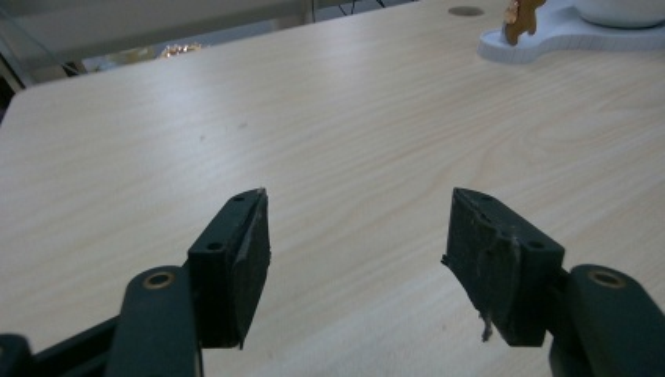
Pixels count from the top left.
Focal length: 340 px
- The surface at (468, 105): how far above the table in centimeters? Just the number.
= 0.0
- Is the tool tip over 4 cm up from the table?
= yes
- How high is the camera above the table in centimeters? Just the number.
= 14.0
